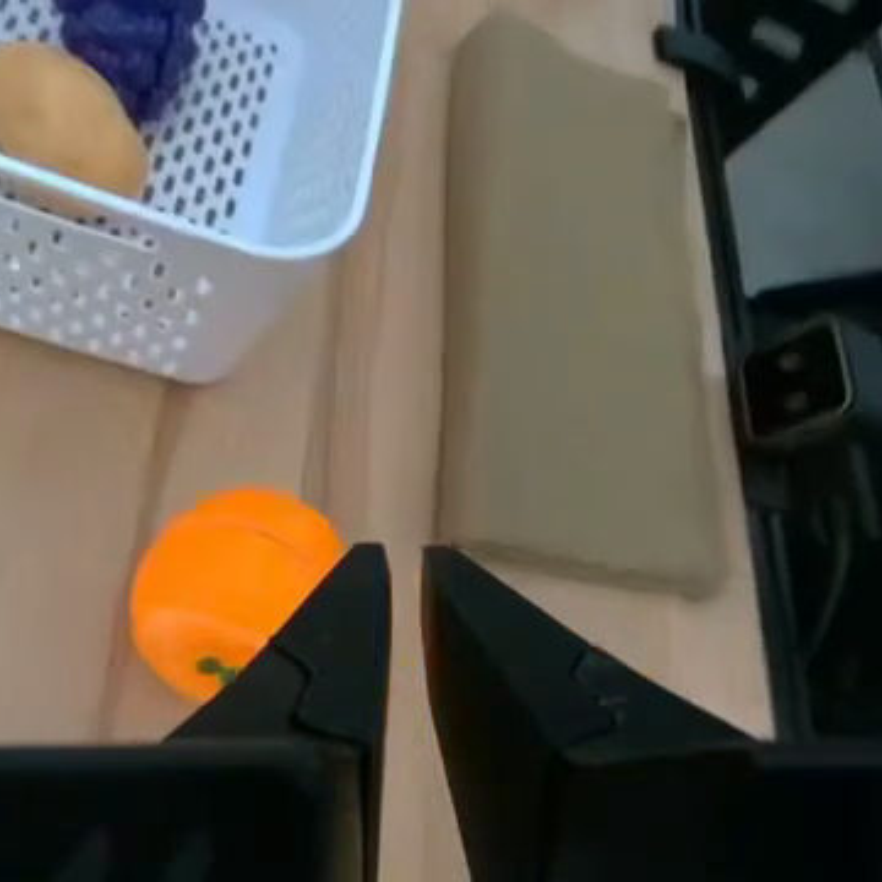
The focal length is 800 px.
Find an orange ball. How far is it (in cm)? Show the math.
Location: (238, 562)
Edges: (148, 659), (294, 498)
Size in the image = √((294 − 148)² + (659 − 498)²) = 217 px
True size ≈ 5.3 cm
Distance from the camera = focal length × true size ÷ size in the image = 800 × 5.3 ÷ 217 = 19.5 cm
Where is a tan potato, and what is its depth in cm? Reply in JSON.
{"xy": [42, 109], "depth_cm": 22.3}
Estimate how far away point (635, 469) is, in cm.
29.5
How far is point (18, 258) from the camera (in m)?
0.192
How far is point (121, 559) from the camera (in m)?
0.221
